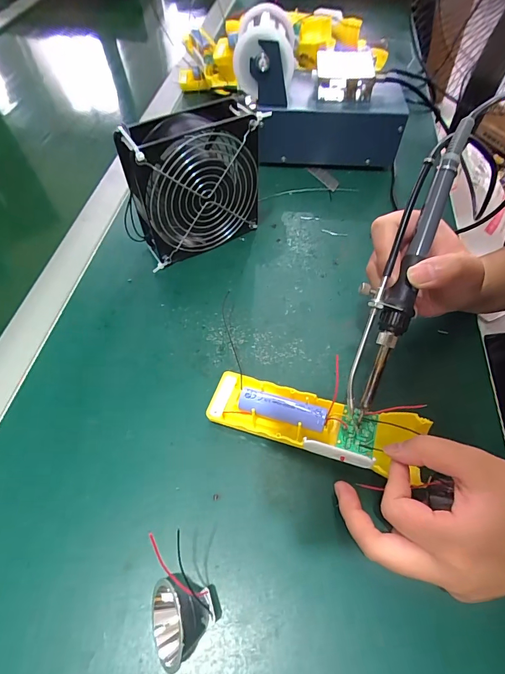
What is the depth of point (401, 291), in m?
0.231
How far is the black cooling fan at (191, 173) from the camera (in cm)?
35.4
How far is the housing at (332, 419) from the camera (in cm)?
27.3
